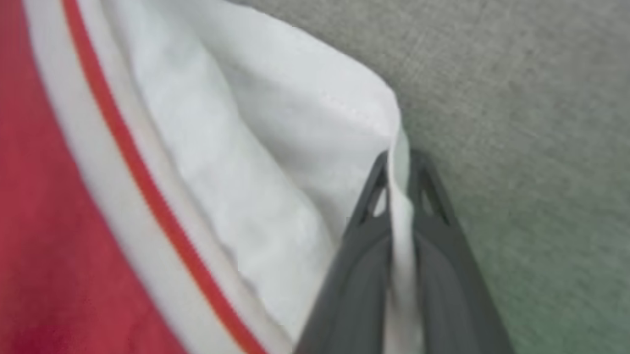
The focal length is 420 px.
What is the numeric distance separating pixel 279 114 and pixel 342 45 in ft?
0.083

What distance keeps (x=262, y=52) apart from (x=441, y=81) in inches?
1.78

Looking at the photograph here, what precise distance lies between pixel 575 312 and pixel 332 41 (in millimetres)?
90

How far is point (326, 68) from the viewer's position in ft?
0.329

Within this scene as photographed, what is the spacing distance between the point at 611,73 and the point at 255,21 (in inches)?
3.52

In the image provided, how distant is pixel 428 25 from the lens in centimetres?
10.0

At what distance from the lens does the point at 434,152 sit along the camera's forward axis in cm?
10.0

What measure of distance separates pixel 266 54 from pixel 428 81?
0.134ft

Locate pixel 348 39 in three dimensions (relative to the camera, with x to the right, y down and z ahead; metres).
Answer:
(0.009, -0.036, 0.107)

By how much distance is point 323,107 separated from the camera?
0.328ft

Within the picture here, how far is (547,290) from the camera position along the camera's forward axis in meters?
0.091

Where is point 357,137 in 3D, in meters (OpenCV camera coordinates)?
(0.010, -0.009, 0.096)

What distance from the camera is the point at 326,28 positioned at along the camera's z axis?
0.357 feet

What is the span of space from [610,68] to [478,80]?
3.2 cm

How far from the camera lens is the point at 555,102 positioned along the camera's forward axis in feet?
0.295

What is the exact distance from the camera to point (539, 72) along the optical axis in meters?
0.091

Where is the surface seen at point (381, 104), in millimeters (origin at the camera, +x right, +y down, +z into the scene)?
(15, -17, 94)

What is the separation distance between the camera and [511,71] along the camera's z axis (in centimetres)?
9.3
